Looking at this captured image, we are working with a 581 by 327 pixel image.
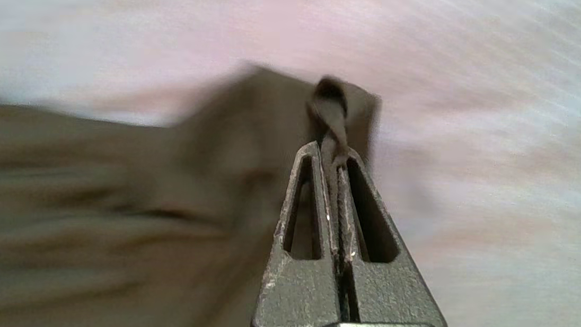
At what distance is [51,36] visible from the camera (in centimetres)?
19.5

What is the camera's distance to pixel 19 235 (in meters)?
0.17

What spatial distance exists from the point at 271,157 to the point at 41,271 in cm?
12.5

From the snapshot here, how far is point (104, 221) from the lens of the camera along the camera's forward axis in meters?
0.16

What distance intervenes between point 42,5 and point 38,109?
6.6 centimetres

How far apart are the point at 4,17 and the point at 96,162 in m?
0.12

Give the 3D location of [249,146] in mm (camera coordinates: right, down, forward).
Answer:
(-20, -8, 167)

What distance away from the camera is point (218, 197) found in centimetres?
15.9

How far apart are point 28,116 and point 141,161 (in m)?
0.08

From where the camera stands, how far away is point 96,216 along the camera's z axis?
0.17m

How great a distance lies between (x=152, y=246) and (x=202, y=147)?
52 mm

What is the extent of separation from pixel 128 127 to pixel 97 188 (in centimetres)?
3.4

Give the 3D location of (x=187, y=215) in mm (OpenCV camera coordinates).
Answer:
(-47, 24, 156)

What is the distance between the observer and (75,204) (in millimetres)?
174

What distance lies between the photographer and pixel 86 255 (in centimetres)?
16.3

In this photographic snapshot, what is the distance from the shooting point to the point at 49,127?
0.602 ft

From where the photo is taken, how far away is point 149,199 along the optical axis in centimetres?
16.2

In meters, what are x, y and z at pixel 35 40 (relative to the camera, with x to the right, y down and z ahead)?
(-0.149, -0.072, 0.198)
